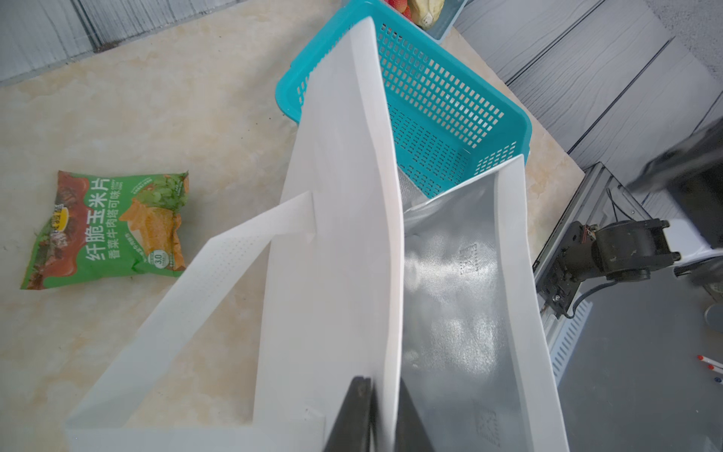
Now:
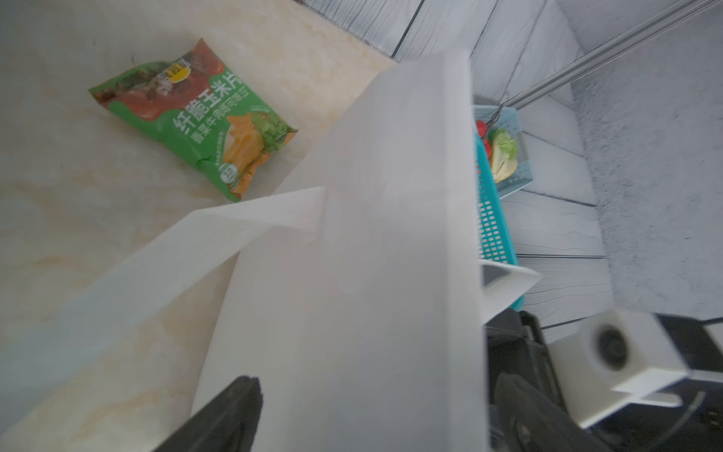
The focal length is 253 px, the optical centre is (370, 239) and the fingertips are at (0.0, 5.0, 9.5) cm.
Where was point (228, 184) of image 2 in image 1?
[167, 267]
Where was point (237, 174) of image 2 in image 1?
[167, 253]
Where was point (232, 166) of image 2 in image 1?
[156, 252]
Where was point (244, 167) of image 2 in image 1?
[168, 242]
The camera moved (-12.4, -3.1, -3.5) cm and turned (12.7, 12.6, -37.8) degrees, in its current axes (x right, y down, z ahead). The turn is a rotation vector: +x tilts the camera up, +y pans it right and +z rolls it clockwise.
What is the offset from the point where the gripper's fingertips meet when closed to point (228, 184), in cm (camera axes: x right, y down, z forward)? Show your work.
Match in image 1: (167, 267)
Lens distortion: small
Corrected for the turn = (167, 267) rotated by (-12.7, -12.6, 37.8) degrees = (76, 151)
Parallax in x = 76 - 228 = -152 px
Pixels from centre = 76 - 370 = -294 px
Depth = (focal length * move right - pixels from centre * move ahead) / parallax = (253 * (-12.4) - (-294) * (-3.5)) / (-152) = (-3137.2 - 1029) / (-152) = -4166.2 / (-152) = 27.4 cm
Right of the camera ≈ -15.4 cm
Down from the camera ≈ -5.6 cm
From the fingertips = (right, down, depth) - fingertips = (-15.4, -5.6, 27.4) - (0.0, 5.0, 9.5) = (-15.4, -10.6, 17.9) cm
Between the fingers? no
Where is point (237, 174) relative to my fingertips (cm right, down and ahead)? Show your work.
Match in image 1: (167, 253)
Lens distortion: small
Corrected for the turn = (167, 253) rotated by (-12.7, -12.6, 37.8) degrees = (91, 140)
Parallax in x = 91 - 237 = -146 px
Pixels from centre = 91 - 370 = -279 px
Depth = (focal length * move right - pixels from centre * move ahead) / parallax = (253 * (-12.4) - (-279) * (-3.5)) / (-146) = (-3137.2 - 976.5) / (-146) = -4113.7 / (-146) = 28.2 cm
Right of the camera ≈ -14.8 cm
Down from the camera ≈ -6.8 cm
From the fingertips = (right, down, depth) - fingertips = (-14.8, -6.8, 28.2) - (0.0, 5.0, 9.5) = (-14.8, -11.8, 18.7) cm
Between the fingers? no
